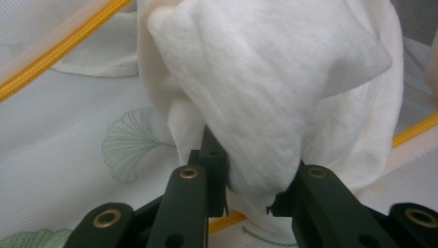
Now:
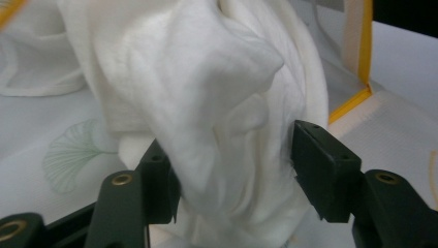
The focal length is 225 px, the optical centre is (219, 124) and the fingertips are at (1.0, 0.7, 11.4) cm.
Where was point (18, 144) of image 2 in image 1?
[75, 123]
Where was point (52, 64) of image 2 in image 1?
[112, 45]
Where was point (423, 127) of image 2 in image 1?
out of view
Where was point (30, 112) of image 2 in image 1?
[86, 91]
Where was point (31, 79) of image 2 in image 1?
[89, 57]
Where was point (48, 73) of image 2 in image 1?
[106, 54]
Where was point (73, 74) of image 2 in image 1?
[133, 58]
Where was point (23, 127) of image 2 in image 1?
[79, 106]
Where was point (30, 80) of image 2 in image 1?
[87, 58]
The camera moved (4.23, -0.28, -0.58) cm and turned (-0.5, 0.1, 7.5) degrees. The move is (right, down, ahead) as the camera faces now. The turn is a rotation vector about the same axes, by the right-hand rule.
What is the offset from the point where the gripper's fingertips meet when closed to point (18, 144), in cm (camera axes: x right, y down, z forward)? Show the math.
Same point in image 1: (75, 123)
Lens distortion: small
Corrected for the turn = (75, 123) rotated by (0.5, -0.1, -7.5) degrees = (75, 140)
Disparity in x = 75 - 18 = 57 px
Pixels from centre = 75 - 219 = -144 px
Depth = (focal length * move right - pixels from centre * move ahead) / disparity = (225 * 4.23 - (-144) * (-0.58)) / 57 = (951.75 - 83.52) / 57 = 868.23 / 57 = 15.2 cm
Right of the camera = (x - centre x) * depth / focal length = (18 - 219) * 15.2 / 225 = -13.6 cm
Down from the camera = (y - centre y) * depth / focal length = (144 - 124) * 15.2 / 225 = 1.4 cm
From the fingertips = (right, down, depth) - fingertips = (-13.6, 1.4, 15.2) - (1.0, 0.7, 11.4) = (-14.6, 0.7, 3.8) cm
If I closed now, would that point be between the fingertips? no
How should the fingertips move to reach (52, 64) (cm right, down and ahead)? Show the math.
Same point in image 1: (112, 45)
Lens distortion: small
Corrected for the turn = (112, 45) rotated by (0.5, -0.1, -7.5) degrees = (102, 57)
Disparity in x = 102 - 52 = 50 px
Pixels from centre = 102 - 219 = -117 px
Depth = (focal length * move right - pixels from centre * move ahead) / disparity = (225 * 4.23 - (-117) * (-0.58)) / 50 = (951.75 - 67.86) / 50 = 883.89 / 50 = 17.7 cm
Right of the camera ~ -13.3 cm
Down from the camera ~ -4.7 cm
From the fingertips = (right, down, depth) - fingertips = (-13.3, -4.7, 17.7) - (1.0, 0.7, 11.4) = (-14.3, -5.4, 6.3) cm
If I closed now, would that point be between the fingertips? no
